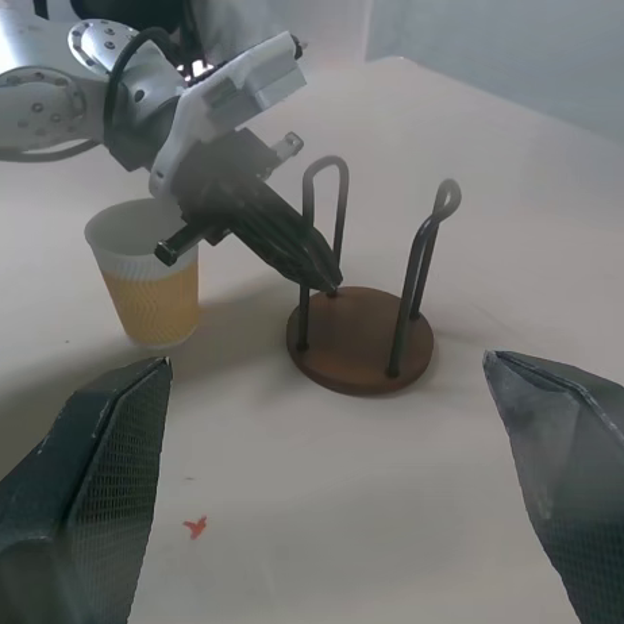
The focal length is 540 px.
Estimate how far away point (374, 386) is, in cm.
35.4
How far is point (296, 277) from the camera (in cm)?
34.1
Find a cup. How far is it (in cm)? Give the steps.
Pixel: (154, 296)
Edge pixels: (124, 203), (182, 341)
Size in the image = √((182 − 124)² + (341 − 203)²) = 150 px
Real size ≈ 10.3 cm
Distance from the camera = focal length × real size / size in the image = 540 × 10.3 / 150 = 37.1 cm
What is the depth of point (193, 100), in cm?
26.0
